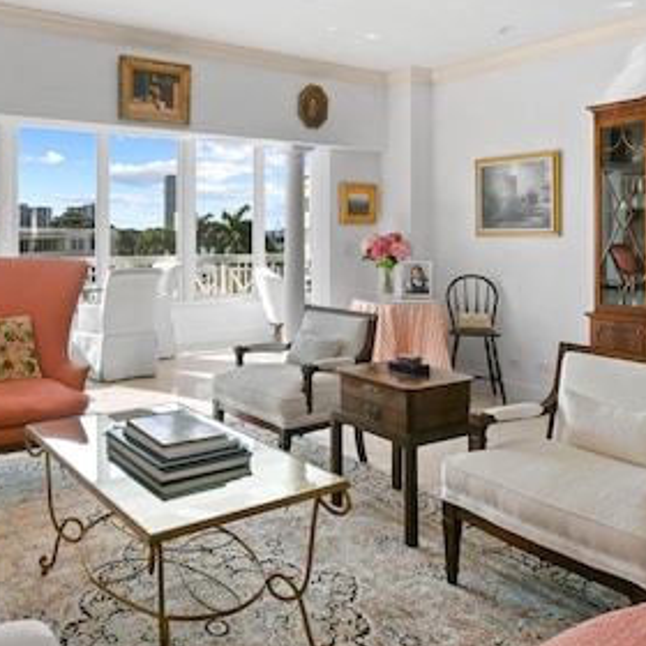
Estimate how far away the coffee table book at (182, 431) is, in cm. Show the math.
Endpoints: (124, 421), (240, 448)
True size ≈ 41.3 cm
Size in pixels = sqrt((240 - 124)^2 + (448 - 421)^2) = 119 px
Focal length ≈ 680 px
Depth = focal length * true size / size in pixels = 680 * 41.3 / 119 = 236.0 cm
